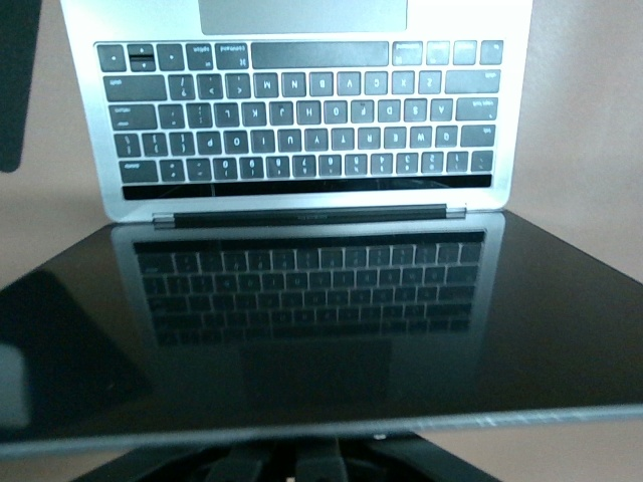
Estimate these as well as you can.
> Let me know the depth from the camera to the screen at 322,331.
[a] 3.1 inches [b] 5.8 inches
[b]
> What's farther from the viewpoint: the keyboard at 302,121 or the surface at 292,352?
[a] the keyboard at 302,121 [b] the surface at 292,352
[a]
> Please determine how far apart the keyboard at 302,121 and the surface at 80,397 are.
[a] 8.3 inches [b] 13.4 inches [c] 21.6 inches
[a]
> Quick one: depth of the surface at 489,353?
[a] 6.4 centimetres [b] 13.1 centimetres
[b]
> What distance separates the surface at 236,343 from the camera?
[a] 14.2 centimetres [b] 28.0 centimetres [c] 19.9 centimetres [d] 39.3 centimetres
[a]
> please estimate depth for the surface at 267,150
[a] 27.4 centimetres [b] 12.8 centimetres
[a]
